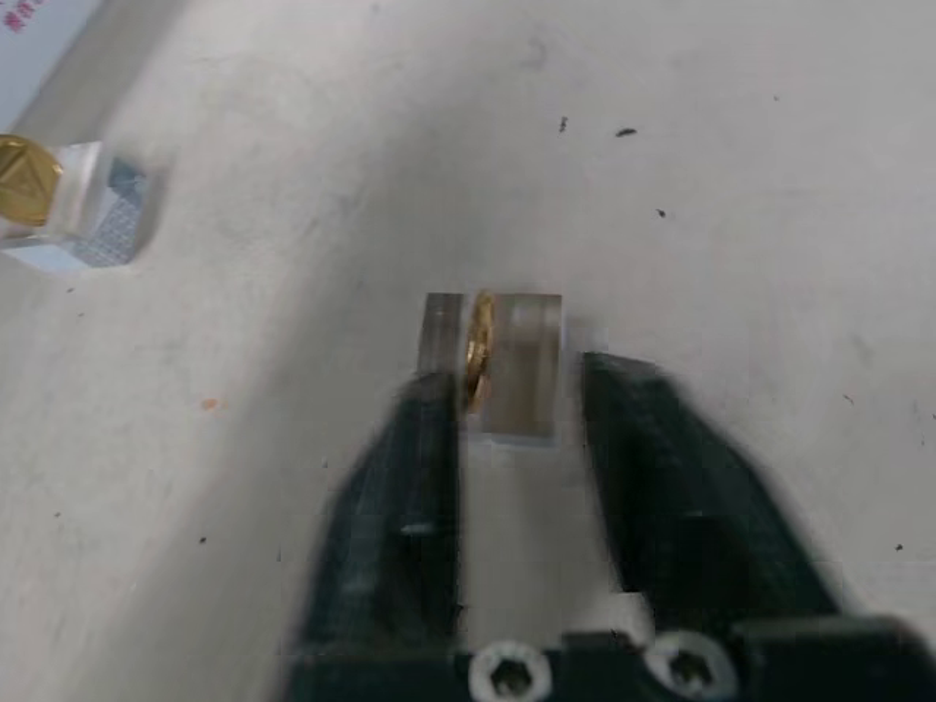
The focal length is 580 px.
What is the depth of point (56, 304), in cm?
14.5
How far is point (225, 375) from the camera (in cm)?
13.0
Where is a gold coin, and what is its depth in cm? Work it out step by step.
Pixel: (31, 171)
Edge pixels: (31, 141), (31, 225)
Span in pixels = 225 - 141 = 84 px
Real span ≈ 2.0 cm
Depth = focal length * real span / span in pixels = 580 * 2.0 / 84 = 13.8 cm
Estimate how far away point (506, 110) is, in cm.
14.1
